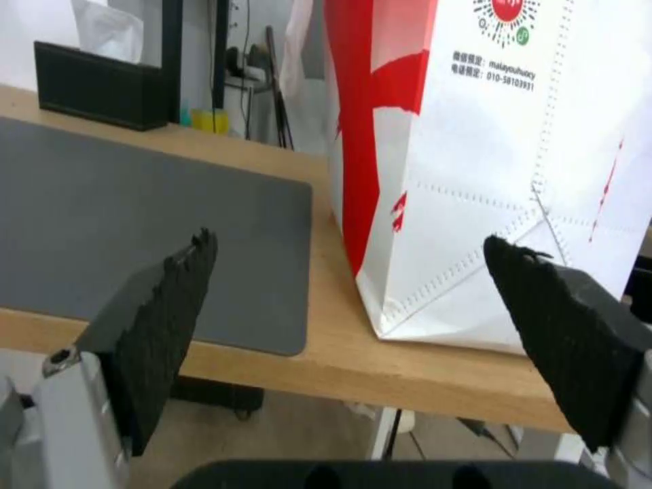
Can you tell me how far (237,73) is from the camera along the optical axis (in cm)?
193.0

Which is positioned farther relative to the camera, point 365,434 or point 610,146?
point 365,434

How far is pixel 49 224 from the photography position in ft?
1.014

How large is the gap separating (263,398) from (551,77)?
123.9cm

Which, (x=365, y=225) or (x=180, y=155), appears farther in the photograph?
(x=180, y=155)

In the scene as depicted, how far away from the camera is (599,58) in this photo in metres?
0.216

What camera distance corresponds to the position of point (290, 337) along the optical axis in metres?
0.250

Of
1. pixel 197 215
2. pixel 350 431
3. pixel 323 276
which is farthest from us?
pixel 350 431

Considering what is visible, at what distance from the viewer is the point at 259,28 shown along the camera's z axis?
2477 mm

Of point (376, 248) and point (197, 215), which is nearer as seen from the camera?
point (376, 248)

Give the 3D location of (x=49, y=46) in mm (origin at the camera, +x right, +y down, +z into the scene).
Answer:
(-526, -281, 621)

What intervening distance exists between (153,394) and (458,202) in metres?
0.209

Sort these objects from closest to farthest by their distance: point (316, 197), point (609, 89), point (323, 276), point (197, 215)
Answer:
point (609, 89), point (323, 276), point (197, 215), point (316, 197)

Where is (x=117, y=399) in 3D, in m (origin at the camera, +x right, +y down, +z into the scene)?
(-0.047, 0.026, 0.073)

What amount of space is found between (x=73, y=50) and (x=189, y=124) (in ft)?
1.406

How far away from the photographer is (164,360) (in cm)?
8.8

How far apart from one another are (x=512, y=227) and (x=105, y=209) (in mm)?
395

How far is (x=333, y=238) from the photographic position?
0.414 m

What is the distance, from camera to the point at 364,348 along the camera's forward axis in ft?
0.837

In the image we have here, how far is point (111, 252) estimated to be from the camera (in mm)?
294

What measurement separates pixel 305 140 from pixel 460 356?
2843 mm

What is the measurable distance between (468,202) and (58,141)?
578 mm

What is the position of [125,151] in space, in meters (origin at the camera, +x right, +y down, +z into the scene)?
(-0.323, -0.111, 0.525)
